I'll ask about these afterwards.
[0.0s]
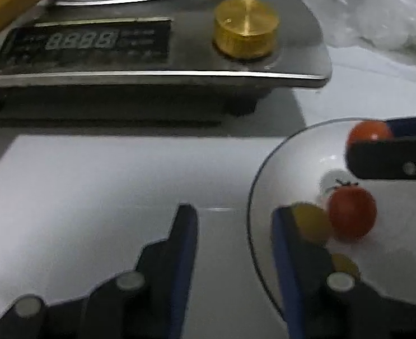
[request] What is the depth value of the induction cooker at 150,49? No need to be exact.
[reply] 20 centimetres
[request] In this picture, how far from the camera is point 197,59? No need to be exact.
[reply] 20 centimetres
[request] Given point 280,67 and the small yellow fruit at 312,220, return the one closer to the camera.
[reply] the small yellow fruit at 312,220
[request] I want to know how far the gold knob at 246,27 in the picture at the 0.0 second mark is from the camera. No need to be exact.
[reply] 18 centimetres
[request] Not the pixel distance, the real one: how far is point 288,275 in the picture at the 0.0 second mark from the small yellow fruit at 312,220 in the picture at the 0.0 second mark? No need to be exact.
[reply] 7 centimetres
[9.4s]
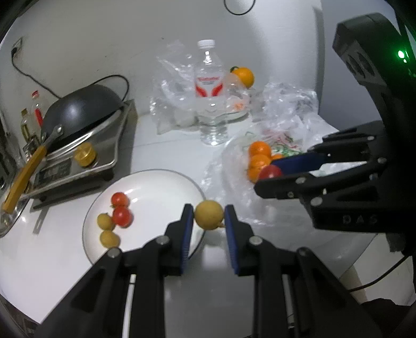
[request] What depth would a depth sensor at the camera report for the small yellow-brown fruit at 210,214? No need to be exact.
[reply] 12 centimetres
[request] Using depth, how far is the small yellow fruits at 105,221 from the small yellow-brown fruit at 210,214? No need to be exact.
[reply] 16 centimetres
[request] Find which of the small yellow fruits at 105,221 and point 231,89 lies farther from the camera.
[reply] point 231,89
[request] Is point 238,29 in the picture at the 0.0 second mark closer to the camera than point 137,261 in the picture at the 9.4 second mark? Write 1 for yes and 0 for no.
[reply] 0
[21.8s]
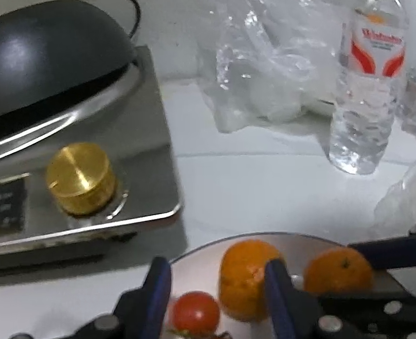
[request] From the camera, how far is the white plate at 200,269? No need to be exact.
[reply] 18 centimetres
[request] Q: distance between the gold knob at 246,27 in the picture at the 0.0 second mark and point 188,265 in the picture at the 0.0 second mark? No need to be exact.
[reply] 14 centimetres
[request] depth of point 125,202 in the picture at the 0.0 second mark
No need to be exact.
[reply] 20 centimetres
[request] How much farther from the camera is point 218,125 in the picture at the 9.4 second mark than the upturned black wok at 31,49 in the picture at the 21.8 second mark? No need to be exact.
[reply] 9 centimetres
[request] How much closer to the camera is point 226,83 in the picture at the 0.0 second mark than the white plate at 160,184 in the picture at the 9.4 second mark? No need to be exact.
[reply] 5 centimetres
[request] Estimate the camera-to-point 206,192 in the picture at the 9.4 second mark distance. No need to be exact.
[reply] 24 centimetres
